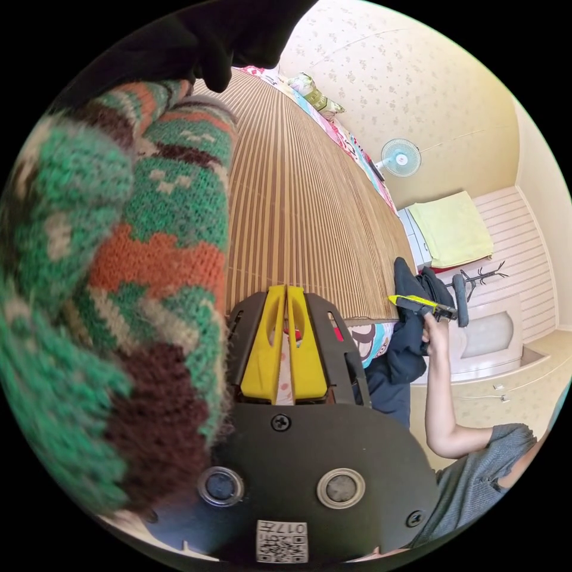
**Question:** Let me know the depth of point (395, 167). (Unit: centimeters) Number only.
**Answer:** 114.9

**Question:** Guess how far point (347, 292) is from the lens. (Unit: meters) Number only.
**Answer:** 0.300

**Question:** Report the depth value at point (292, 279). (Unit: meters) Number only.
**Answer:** 0.209

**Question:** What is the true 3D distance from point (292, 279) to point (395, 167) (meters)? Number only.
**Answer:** 1.824

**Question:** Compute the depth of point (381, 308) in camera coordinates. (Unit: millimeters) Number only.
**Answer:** 410

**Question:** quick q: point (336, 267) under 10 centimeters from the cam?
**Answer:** no

